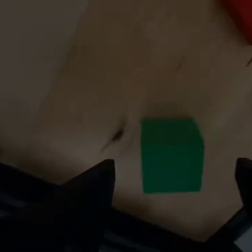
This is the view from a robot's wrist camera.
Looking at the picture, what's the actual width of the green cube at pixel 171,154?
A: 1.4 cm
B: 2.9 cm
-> B
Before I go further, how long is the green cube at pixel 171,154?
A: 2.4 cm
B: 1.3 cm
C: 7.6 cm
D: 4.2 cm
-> D
